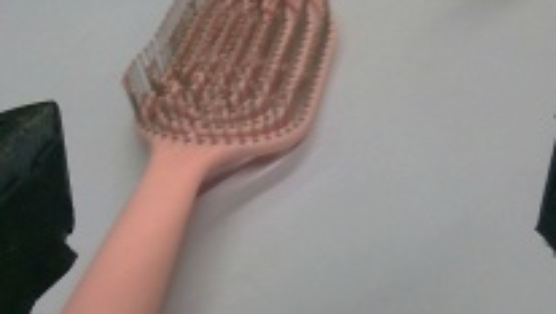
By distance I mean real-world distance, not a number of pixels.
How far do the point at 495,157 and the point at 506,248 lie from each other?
4.0 cm

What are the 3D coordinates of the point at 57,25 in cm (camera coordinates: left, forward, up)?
(11.5, 30.2, 6.9)

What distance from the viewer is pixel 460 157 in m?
0.21

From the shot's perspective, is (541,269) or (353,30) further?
(353,30)

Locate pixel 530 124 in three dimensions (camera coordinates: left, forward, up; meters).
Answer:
(-0.095, 0.222, 0.012)

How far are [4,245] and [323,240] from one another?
12.7 centimetres

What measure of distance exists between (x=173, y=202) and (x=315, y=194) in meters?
0.05

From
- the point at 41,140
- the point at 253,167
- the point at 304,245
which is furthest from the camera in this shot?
the point at 253,167

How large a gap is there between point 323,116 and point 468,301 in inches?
3.69

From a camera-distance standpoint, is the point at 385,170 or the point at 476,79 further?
the point at 476,79

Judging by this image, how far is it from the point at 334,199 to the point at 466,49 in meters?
0.10

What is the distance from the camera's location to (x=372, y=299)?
17.7cm

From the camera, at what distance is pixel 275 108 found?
22.4cm

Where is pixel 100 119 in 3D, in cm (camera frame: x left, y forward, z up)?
(7.5, 24.6, 1.6)

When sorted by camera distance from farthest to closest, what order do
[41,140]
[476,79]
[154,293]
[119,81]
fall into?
1. [119,81]
2. [476,79]
3. [154,293]
4. [41,140]

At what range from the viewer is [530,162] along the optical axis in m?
0.21

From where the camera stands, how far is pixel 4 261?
79 mm

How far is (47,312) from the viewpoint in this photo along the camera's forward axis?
18.3 centimetres

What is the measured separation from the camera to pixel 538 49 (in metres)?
0.25

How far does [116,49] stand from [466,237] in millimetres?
184

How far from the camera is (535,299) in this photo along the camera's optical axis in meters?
0.17

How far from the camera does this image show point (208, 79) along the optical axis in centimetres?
23.1

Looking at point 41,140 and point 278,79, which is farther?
point 278,79
